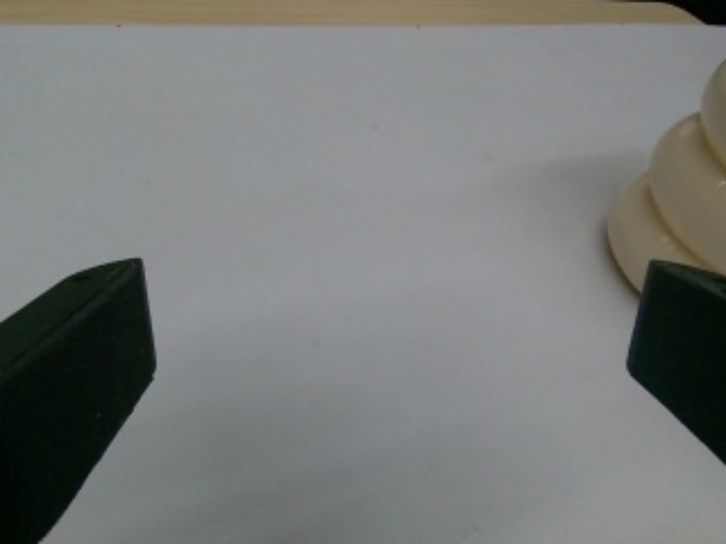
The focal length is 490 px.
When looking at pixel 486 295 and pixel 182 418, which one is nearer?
pixel 182 418

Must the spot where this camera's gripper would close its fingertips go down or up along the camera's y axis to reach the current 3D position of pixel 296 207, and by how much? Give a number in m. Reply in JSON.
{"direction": "up", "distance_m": 0.031}

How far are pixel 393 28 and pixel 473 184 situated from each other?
0.155 metres

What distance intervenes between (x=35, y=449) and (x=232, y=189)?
0.169 meters

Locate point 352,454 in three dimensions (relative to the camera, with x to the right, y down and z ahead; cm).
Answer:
(-0.3, 5.8, 15.7)

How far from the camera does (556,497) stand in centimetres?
16.1

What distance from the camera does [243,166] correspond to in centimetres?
22.7

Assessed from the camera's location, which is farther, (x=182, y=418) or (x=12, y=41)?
(x=12, y=41)

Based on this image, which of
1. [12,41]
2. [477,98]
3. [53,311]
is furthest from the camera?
[477,98]

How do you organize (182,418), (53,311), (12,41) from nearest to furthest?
(53,311) < (182,418) < (12,41)

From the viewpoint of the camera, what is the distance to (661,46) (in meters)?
0.414

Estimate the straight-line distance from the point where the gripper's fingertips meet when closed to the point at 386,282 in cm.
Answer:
9.1

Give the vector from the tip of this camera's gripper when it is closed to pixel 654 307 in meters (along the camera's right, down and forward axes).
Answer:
(0.044, 0.004, -0.022)

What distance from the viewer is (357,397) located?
0.169 meters

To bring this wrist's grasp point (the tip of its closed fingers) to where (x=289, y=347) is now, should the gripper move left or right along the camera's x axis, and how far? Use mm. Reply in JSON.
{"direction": "left", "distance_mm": 35}

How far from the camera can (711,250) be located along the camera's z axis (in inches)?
7.56

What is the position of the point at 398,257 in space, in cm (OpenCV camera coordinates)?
(1.5, -0.6, 21.2)

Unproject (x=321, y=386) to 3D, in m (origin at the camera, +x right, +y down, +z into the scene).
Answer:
(-0.014, 0.039, 0.169)

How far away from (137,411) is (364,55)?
25.0cm

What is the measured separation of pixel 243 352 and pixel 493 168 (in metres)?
0.168

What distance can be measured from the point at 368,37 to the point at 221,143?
14.8 centimetres

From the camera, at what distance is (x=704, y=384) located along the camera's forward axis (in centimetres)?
8.1

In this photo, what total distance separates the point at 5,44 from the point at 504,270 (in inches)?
10.68

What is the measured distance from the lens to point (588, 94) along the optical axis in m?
0.337

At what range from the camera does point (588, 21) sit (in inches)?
18.16

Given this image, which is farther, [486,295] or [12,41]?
[12,41]

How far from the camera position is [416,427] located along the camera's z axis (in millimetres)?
167
